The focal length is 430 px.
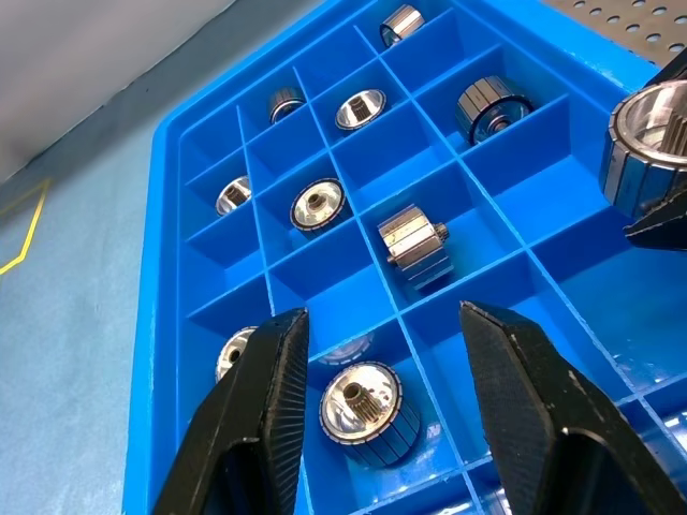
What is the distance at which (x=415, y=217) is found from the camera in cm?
18.0

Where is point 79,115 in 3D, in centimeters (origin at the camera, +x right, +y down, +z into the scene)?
(-37.8, -20.5, 59.1)

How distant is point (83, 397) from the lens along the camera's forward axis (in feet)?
0.921

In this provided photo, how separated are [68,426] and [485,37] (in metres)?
0.348

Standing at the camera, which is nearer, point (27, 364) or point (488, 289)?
point (488, 289)

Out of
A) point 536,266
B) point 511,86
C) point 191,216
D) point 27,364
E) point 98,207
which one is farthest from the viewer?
point 98,207

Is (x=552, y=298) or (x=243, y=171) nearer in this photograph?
(x=552, y=298)

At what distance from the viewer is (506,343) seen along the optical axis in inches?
3.10

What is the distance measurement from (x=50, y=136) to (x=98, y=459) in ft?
1.789

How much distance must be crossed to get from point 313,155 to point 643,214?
204 mm

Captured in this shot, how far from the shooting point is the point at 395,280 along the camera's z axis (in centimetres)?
18.5

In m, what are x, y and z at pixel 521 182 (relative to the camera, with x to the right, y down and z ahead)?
(0.084, -0.036, 0.201)

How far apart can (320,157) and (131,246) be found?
21.4 cm

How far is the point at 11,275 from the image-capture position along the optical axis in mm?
444

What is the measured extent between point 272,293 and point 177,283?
60 mm

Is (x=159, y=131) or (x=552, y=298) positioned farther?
(x=159, y=131)

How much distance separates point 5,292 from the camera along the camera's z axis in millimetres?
429

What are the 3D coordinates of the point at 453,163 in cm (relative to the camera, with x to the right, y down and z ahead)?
(4.7, -4.1, 18.2)

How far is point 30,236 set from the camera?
0.471 metres

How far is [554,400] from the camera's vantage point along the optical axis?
0.066 meters

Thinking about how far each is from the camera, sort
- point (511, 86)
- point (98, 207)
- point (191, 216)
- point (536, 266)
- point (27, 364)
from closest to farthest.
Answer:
1. point (536, 266)
2. point (511, 86)
3. point (191, 216)
4. point (27, 364)
5. point (98, 207)

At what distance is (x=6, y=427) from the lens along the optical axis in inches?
12.03

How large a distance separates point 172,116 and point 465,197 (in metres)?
0.228
